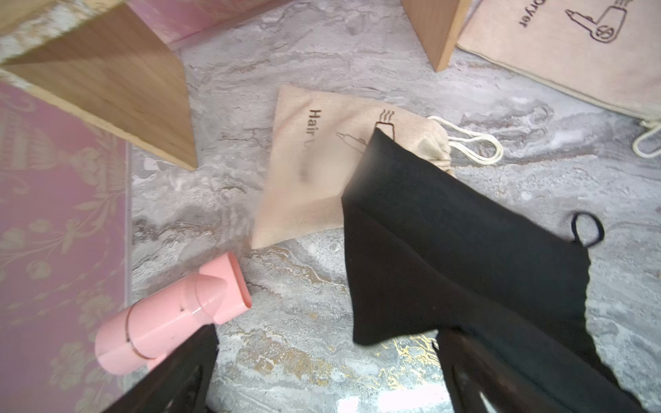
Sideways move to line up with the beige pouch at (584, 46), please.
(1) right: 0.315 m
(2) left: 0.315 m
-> 1
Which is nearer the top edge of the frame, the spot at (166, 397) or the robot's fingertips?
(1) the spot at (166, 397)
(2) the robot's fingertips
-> 2
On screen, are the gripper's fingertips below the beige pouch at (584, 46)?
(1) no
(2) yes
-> 2
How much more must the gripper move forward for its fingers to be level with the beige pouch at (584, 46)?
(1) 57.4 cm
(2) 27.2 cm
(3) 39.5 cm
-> 2
